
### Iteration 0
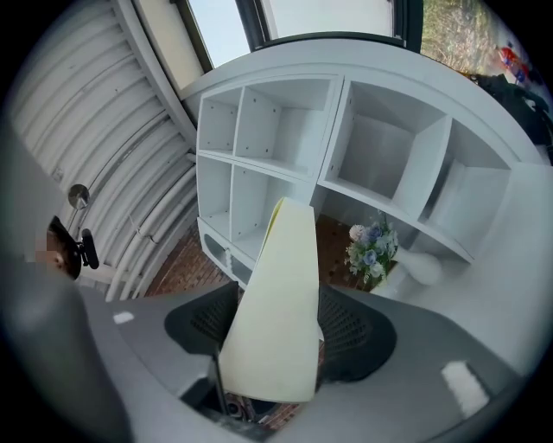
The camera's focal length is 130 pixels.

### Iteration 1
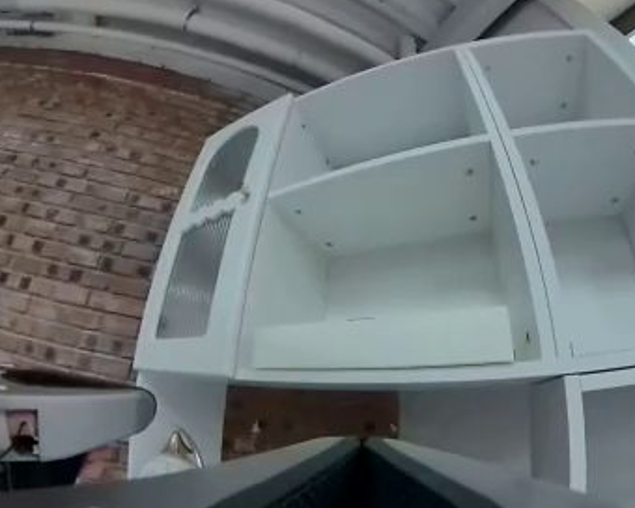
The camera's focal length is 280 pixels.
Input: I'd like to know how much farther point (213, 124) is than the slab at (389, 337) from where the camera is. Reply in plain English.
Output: About 884 millimetres further away.
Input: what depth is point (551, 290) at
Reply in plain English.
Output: The depth is 218 millimetres.
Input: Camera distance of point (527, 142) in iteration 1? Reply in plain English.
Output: 324 millimetres from the camera.
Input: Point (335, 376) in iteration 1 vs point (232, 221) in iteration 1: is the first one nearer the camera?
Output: yes
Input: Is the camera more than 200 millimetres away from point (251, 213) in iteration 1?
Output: yes
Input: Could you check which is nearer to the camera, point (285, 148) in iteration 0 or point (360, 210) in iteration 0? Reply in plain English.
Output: Looks like point (285, 148) in iteration 0.
